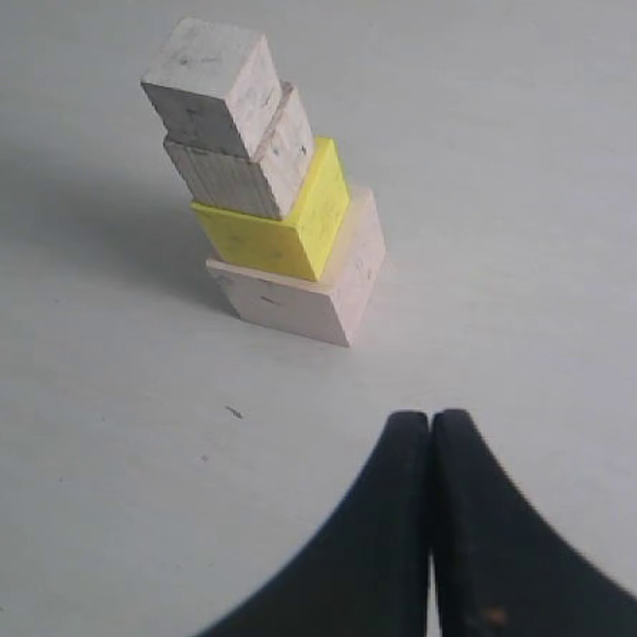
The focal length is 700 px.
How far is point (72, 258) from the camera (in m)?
0.53
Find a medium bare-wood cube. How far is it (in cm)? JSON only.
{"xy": [236, 169], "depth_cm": 32.7}
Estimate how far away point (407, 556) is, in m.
0.08
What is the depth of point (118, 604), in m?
0.41
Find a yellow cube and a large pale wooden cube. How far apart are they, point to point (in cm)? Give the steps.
Yellow cube: at (272, 229), depth ≈ 36.6 cm
Large pale wooden cube: at (302, 297), depth ≈ 42.0 cm
Difference in the image plane ≈ 3.8 cm
Depth difference = 42.0 - 36.6 = 5.4 cm
Straight-line distance = √(difference in the image plane² + depth difference²) = √(3.8² + 5.4²) = 6.6 cm
